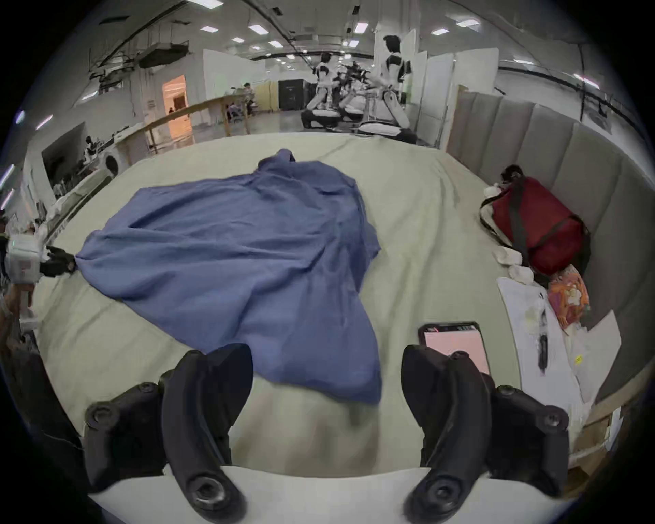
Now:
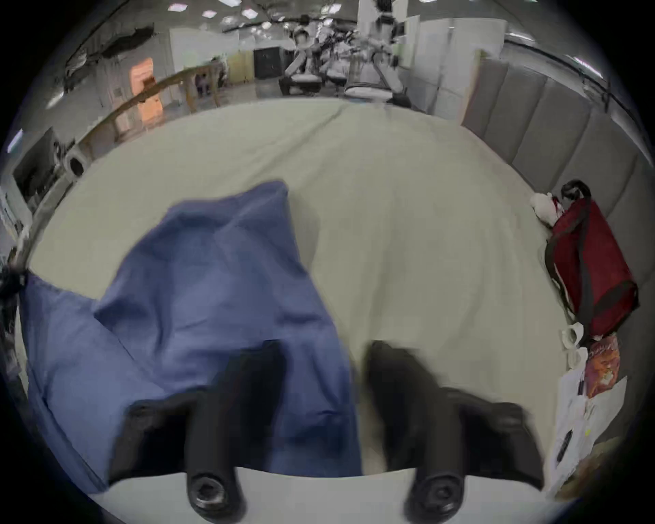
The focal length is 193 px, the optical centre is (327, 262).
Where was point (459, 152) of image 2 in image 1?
[423, 165]
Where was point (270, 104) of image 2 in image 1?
[299, 137]
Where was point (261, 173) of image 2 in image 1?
hidden
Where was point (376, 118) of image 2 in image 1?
[369, 148]
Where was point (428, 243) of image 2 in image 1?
[377, 196]
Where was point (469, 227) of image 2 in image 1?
[407, 194]
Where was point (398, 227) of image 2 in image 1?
[362, 190]
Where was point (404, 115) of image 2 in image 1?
[395, 146]
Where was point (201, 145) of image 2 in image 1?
[257, 157]
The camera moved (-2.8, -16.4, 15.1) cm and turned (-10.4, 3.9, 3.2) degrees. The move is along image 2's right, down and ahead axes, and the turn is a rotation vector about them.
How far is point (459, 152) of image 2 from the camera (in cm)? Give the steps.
Match in image 1: (423, 165)
Lens distortion: too large to triangulate
Estimated depth ≈ 28.4 cm
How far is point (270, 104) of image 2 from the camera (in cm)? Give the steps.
Match in image 1: (299, 137)
Lens distortion: too large to triangulate
Estimated depth ≈ 39.0 cm
